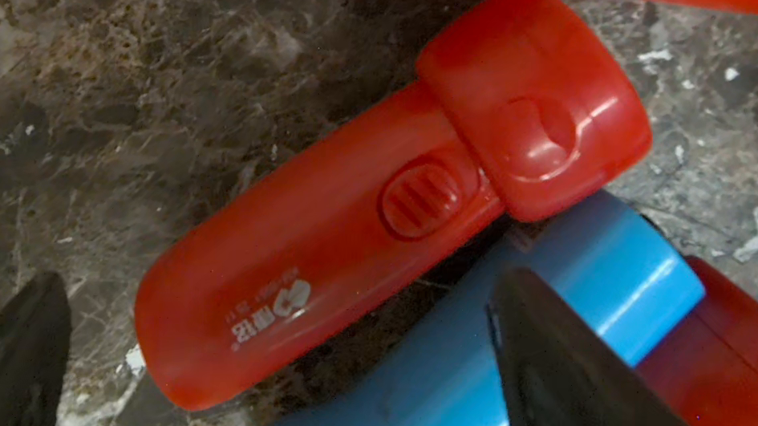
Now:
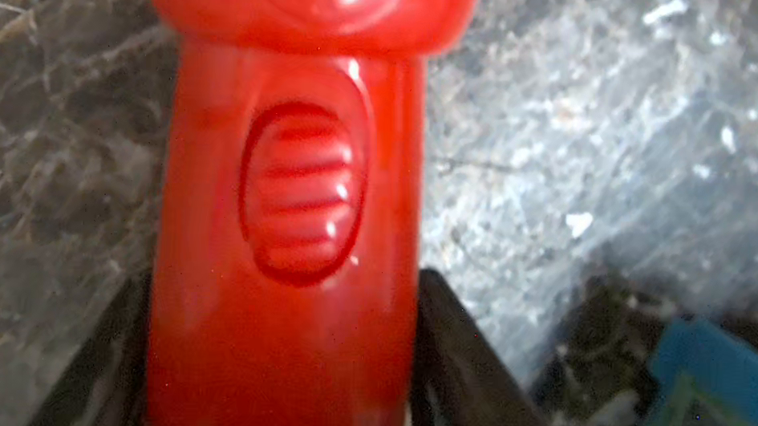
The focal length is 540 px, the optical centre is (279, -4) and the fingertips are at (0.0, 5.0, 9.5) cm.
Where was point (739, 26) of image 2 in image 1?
[705, 81]
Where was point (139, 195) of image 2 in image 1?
[286, 68]
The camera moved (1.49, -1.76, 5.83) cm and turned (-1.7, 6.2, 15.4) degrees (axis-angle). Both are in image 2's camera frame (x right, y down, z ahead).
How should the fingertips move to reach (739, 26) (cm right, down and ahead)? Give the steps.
Same point in image 1: (705, 81)
Lens distortion: small
Corrected for the turn = (705, 81) rotated by (1.7, -6.2, -15.4) degrees = (622, -41)
Shift in x = 622 − 739 = -117 px
Pixels from centre = 622 − 279 = 343 px
Depth = (focal length × move right − pixels from centre × move ahead) ÷ shift = (540 × 1.49 − 343 × 5.83) ÷ (-117) = (804.6 − 1999.69) ÷ (-117) = -1195.09 ÷ (-117) = 10.2 cm
Right of the camera = (x − centre x) × depth ÷ focal length = (739 − 279) × 10.2 ÷ 540 = 8.7 cm
Down from the camera = (y − centre y) × depth ÷ focal length = (26 − (-4)) × 10.2 ÷ 540 = 0.6 cm
Offset = (right, down, depth) − fingertips = (8.7, 0.6, 10.2) − (0.0, 5.0, 9.5) = (8.7, -4.4, 0.7) cm
Would closing now pinch that exact spot? no
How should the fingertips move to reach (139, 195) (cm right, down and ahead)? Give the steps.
Same point in image 1: (286, 68)
Lens distortion: small
Corrected for the turn = (286, 68) rotated by (1.7, -6.2, -15.4) degrees = (245, 55)
Shift in y = 55 − 195 = -140 px
Pixels from centre = 55 − (-4) = 59 px
Depth = (focal length × move down − pixels from centre × move ahead) ÷ shift = (540 × (-1.76) − 59 × 5.83) ÷ (-140) = (-950.4 − 343.97) ÷ (-140) = -1294.37 ÷ (-140) = 9.2 cm
Right of the camera ≈ -2.4 cm
Down from the camera ≈ 3.2 cm
Offset = (right, down, depth) − fingertips = (-2.4, 3.2, 9.2) − (0.0, 5.0, 9.5) = (-2.4, -1.8, -0.3) cm
Would closing now pinch that exact spot? no
